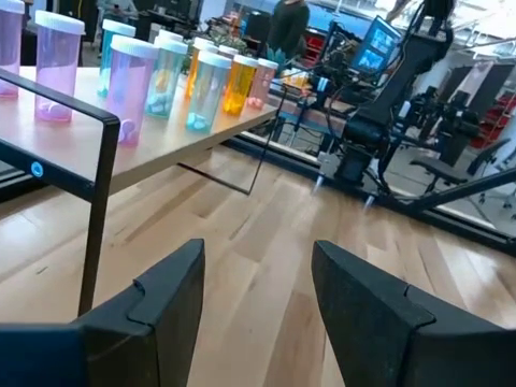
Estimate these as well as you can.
Aiming the tool tip at the pink bottle @ 60,28 without moving forward requires 4.3 inches left and 3.1 inches up.
